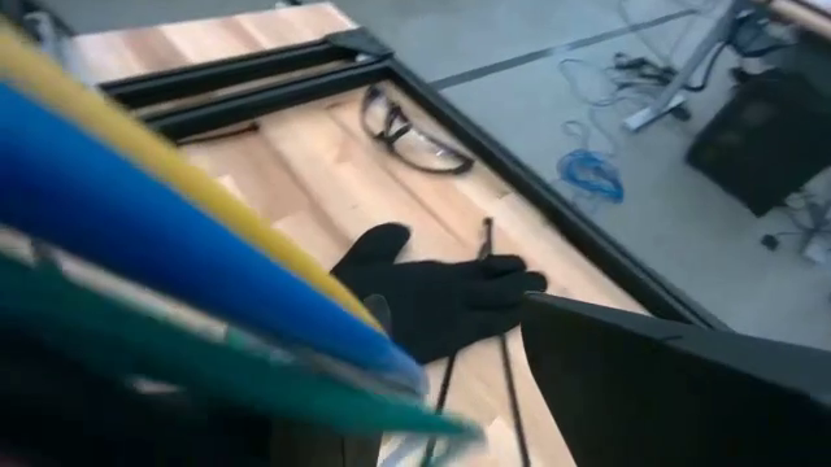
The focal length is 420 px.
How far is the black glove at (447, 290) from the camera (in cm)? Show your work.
Real span ≈ 13.0 cm
Opposite edges: (372, 228), (497, 332)
Apparent span = √((497 - 372)² + (332 - 228)²) = 163 px
Distance = focal length × real span / apparent span = 420 × 13.0 / 163 = 33.5 cm
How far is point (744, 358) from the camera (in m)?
0.051
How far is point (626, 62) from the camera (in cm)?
273.3
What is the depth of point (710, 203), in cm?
198.3
